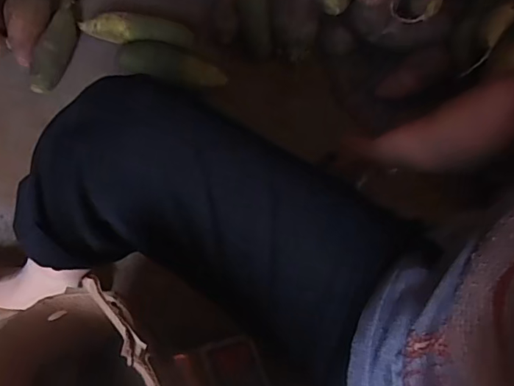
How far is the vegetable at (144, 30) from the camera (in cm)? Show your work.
Edges: (80, 29), (193, 33)
Physical size: about 21.3 cm
Apparent size = sqrt((193 - 80)^2 + (33 - 29)^2) = 113 px
Focal length: about 480 px
Depth = focal length * physical size / apparent size = 480 * 21.3 / 113 = 90.5 cm
